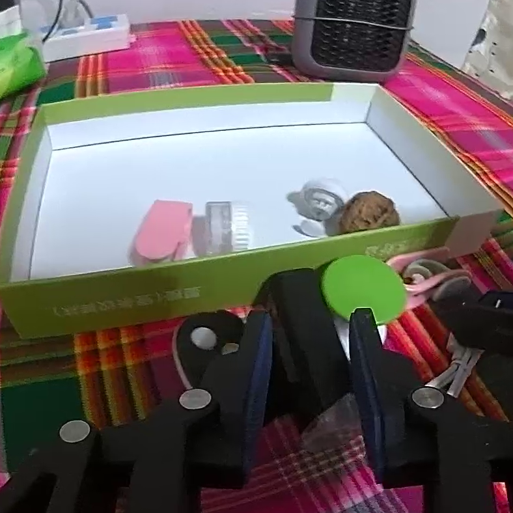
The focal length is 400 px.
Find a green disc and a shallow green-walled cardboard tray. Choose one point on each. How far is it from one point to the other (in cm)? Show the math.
Green disc: pixel (364, 288), depth ≈ 15.0 cm
Shallow green-walled cardboard tray: pixel (127, 304), depth ≈ 13.8 cm
Difference in the image plane ≈ 9.0 cm
Depth difference = 15.0 - 13.8 = 1.2 cm
Distance = √(difference in the image plane² + depth difference²) = √(9.0² + 1.2²) = 9.1 cm
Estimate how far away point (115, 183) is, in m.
0.212
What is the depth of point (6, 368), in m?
0.120
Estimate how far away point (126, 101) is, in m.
0.226
